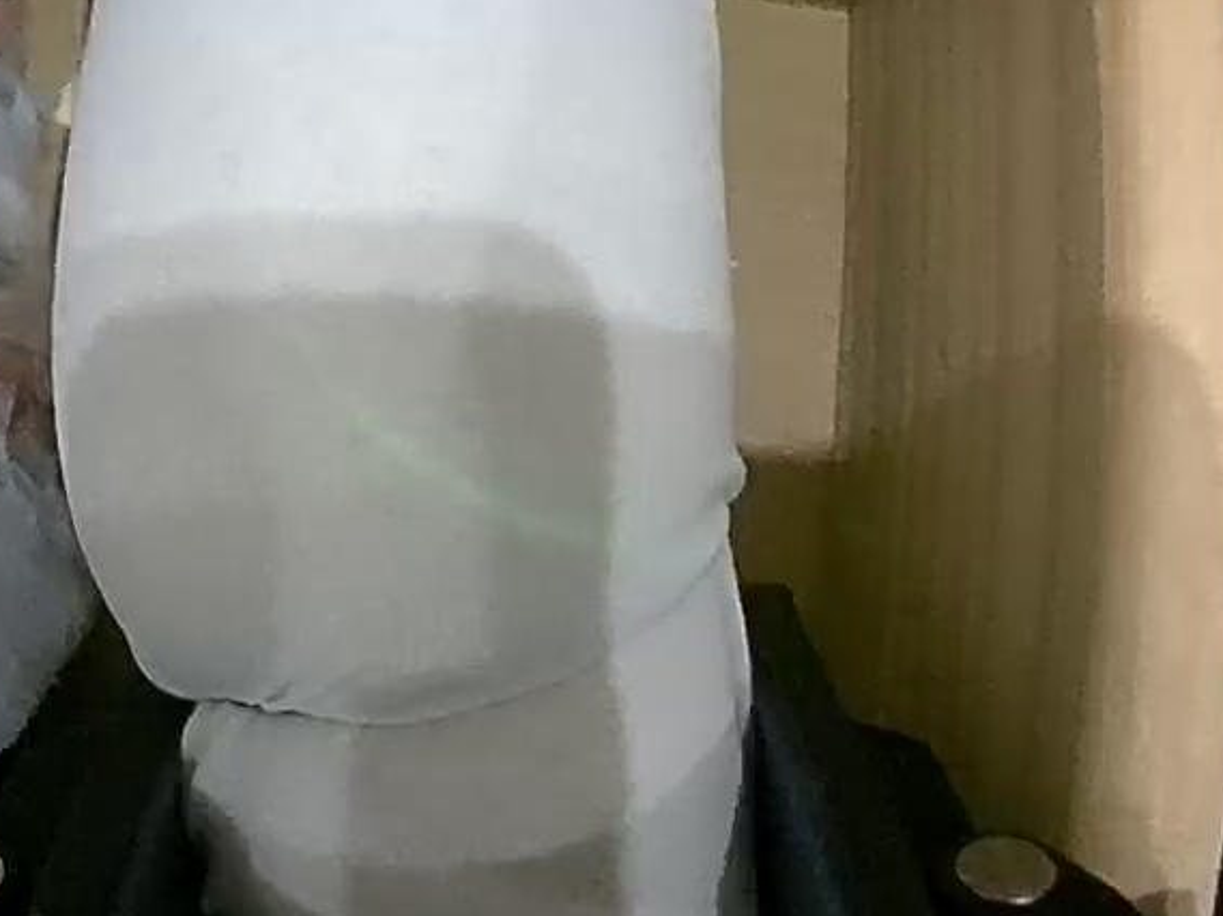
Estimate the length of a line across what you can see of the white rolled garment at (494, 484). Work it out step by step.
True size ≈ 5.3 cm
Edge pixels: (80, 542), (738, 451)
Size in the image = √((738 - 80)² + (542 - 451)²) = 664 px
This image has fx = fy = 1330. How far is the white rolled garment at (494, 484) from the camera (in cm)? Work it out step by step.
Depth = focal length · true size / size in the image = 1330 · 5.3 / 664 = 10.6 cm
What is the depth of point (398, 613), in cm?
9.5
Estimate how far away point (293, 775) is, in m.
0.097
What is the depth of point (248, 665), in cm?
9.7
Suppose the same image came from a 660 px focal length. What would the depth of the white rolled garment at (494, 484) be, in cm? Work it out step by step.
Depth = focal length · true size / size in the image = 660 · 5.3 / 664 = 5.3 cm
